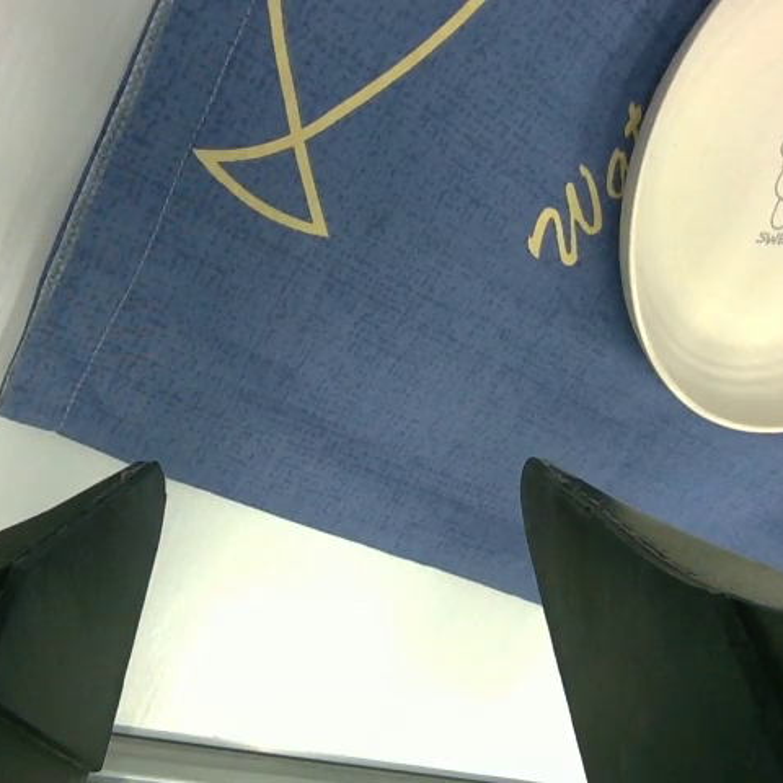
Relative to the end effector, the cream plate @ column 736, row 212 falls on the right.
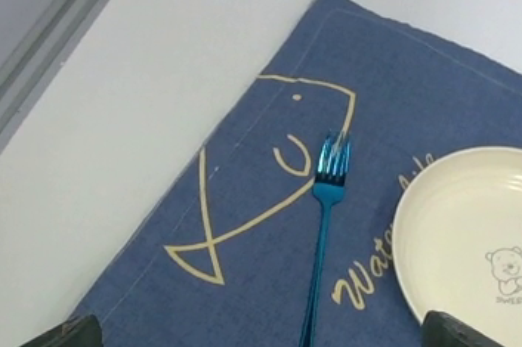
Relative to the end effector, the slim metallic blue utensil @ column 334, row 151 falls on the right.
